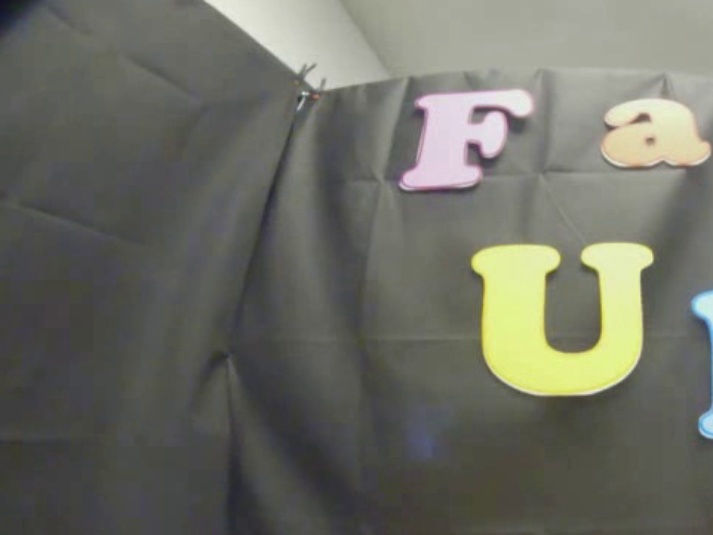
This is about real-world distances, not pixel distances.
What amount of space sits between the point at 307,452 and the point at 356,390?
0.598 feet

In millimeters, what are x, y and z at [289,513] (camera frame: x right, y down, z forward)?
(-186, 546, 873)

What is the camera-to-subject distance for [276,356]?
1.01m

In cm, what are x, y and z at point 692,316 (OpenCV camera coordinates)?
(60.6, 8.1, 70.1)

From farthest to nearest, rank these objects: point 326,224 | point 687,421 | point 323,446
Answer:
1. point 326,224
2. point 323,446
3. point 687,421

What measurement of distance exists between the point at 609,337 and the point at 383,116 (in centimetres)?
84.4

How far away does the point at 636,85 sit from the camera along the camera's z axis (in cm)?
96.0

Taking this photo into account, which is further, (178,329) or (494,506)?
(178,329)

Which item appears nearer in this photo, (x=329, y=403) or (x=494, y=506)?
(x=494, y=506)

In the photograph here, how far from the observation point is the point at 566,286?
0.83m

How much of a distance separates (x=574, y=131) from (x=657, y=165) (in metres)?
0.21

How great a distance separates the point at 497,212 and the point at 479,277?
16.8cm

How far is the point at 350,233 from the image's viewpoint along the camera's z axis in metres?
1.07

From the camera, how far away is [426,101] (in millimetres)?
1169

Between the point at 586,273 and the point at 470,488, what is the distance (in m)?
0.52

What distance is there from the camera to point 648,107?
919mm

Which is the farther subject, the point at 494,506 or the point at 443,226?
the point at 443,226

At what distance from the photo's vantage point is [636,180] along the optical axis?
33.40 inches

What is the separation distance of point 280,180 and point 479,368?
738 millimetres

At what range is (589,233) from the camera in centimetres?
84.8

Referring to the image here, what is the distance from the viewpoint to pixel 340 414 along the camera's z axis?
0.91 meters

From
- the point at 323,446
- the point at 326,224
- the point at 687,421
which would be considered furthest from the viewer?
the point at 326,224

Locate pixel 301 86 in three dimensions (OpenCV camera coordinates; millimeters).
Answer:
(-218, -600, 1322)
